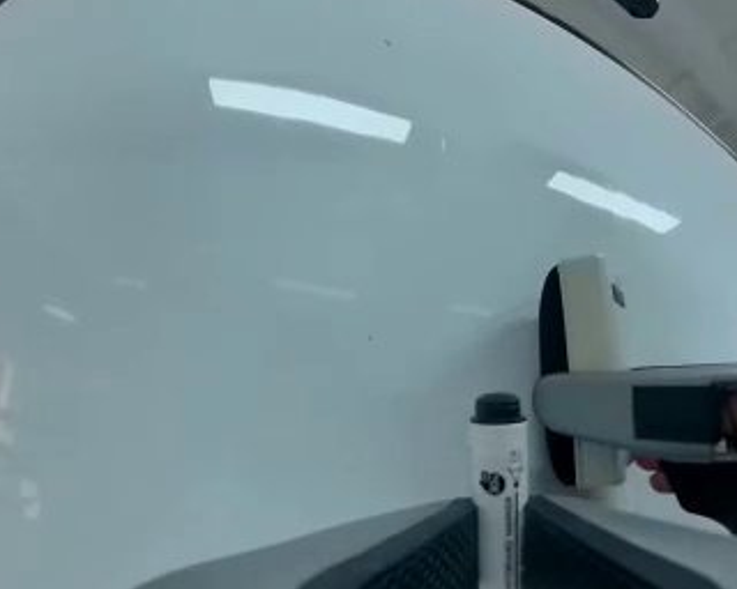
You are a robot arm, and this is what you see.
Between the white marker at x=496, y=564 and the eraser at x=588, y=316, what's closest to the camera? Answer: the white marker
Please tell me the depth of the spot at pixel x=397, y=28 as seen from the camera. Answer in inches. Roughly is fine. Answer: about 11 in
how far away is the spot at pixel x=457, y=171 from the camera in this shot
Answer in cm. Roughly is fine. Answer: about 22 cm
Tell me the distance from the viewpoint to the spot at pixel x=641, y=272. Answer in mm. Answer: about 234 mm
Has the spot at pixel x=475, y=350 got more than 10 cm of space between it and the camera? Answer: yes
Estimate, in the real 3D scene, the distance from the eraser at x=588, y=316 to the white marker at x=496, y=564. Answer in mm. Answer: about 120 mm
